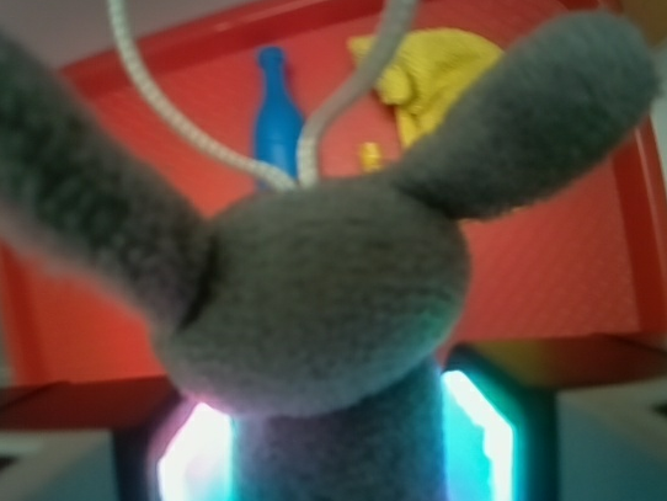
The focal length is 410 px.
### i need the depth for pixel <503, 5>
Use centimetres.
It's 24.7 cm away.

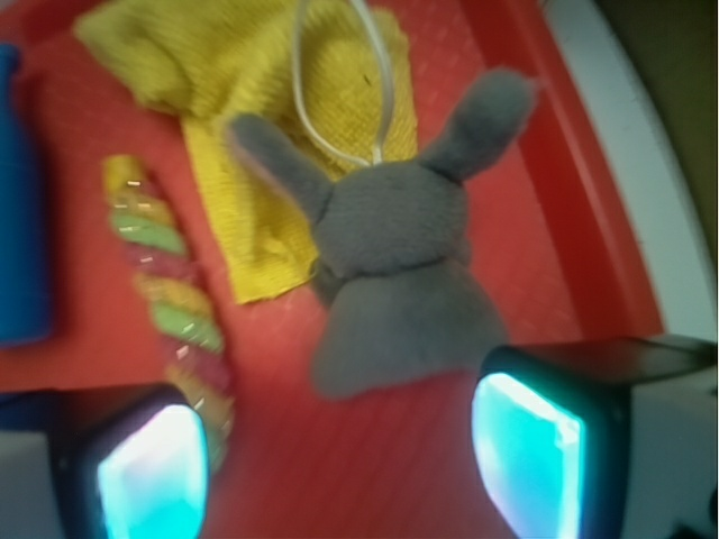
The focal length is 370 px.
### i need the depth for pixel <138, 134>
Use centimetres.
It's 14.9 cm away.

